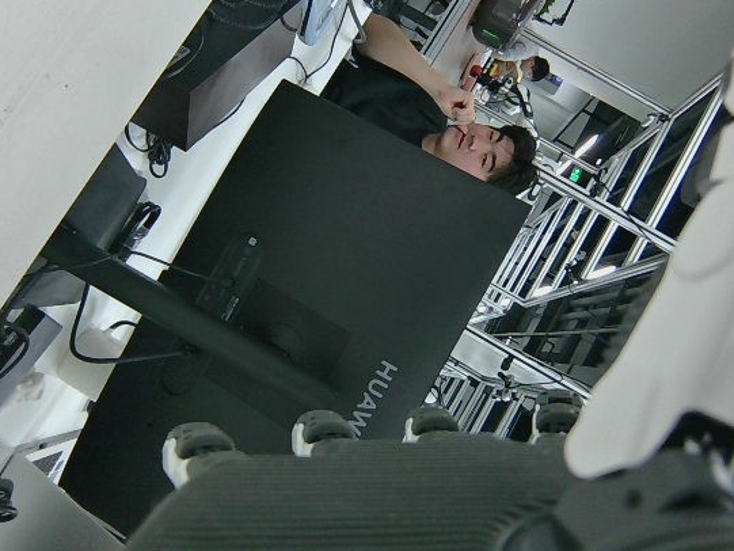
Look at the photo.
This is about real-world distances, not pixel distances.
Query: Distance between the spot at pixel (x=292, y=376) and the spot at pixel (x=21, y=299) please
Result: 11.3 in
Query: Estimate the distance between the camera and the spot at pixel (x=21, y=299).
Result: 25.1 in
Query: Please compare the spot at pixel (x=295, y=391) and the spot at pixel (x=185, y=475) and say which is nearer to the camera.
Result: the spot at pixel (x=185, y=475)
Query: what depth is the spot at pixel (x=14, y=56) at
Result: 14.4 in
